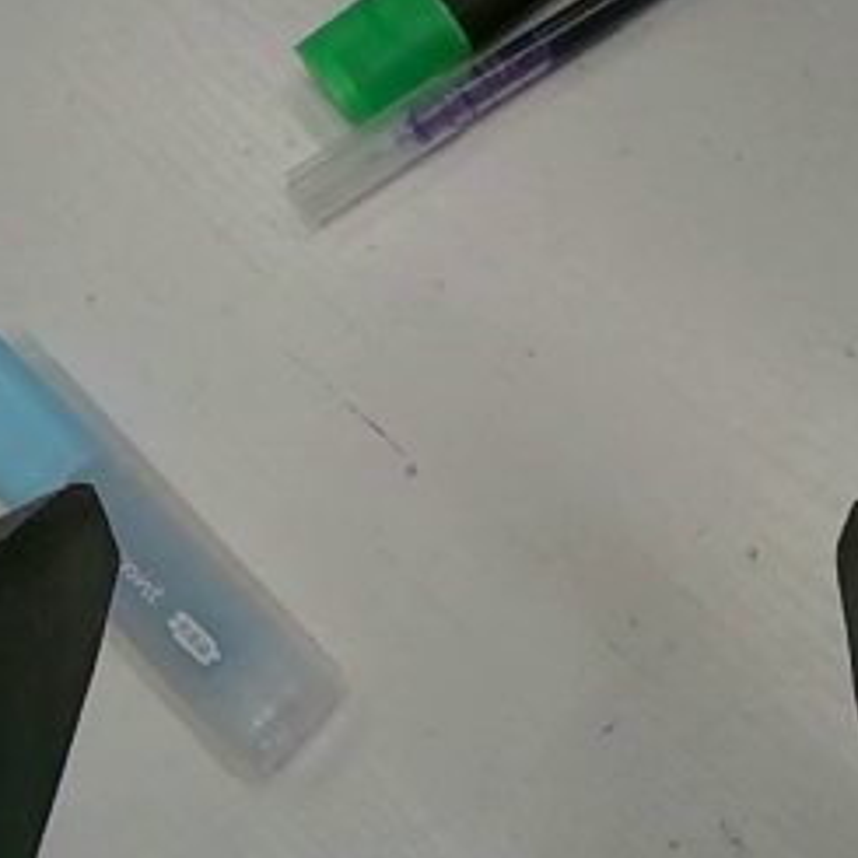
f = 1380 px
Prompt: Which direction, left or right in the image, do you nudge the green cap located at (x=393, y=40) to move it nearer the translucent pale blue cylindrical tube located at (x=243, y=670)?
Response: Left

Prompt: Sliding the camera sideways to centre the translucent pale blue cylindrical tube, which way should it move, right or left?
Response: Left

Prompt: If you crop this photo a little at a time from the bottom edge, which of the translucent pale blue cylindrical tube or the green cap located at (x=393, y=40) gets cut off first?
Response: The translucent pale blue cylindrical tube

